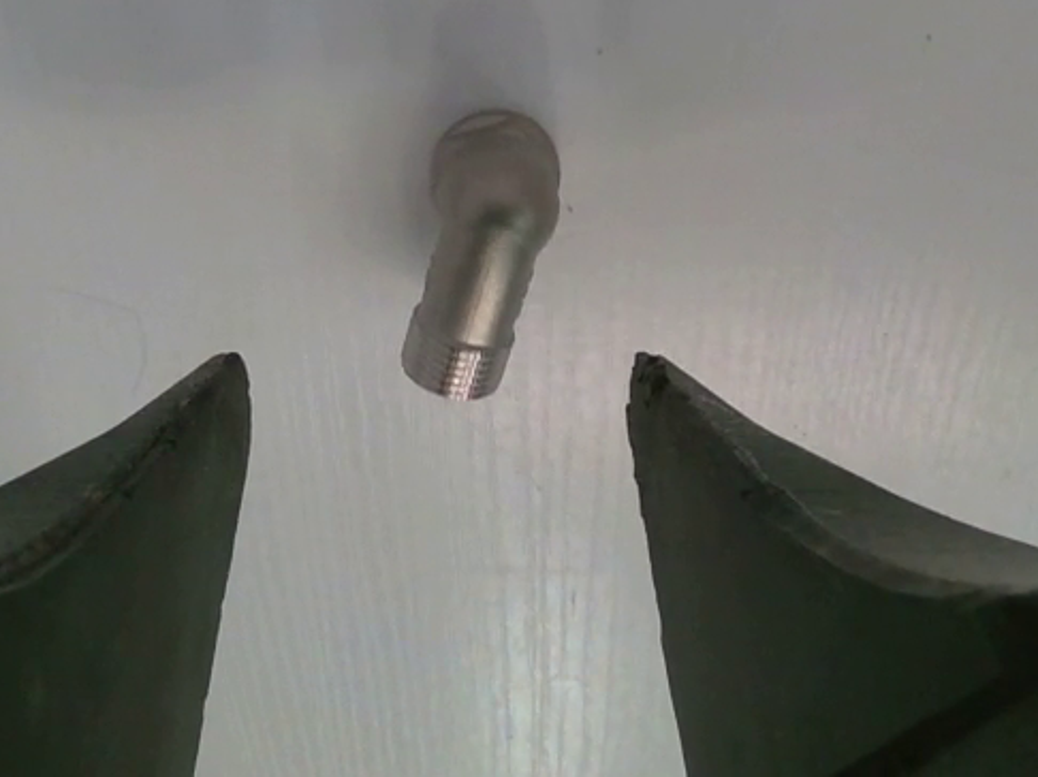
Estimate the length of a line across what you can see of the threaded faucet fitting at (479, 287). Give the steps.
Real span ≈ 5.6 cm
Opposite edges: (463, 399), (506, 110)
Apparent span = sqrt((506 - 463)^2 + (399 - 110)^2) = 292 px
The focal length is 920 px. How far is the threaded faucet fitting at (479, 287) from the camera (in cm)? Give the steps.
Depth = focal length * real span / apparent span = 920 * 5.6 / 292 = 17.6 cm
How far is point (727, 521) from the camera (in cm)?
9.5
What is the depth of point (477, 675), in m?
0.24
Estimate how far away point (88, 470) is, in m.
0.10
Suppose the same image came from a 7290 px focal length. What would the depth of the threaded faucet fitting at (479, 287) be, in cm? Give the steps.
Depth = focal length * real span / apparent span = 7290 * 5.6 / 292 = 139.8 cm
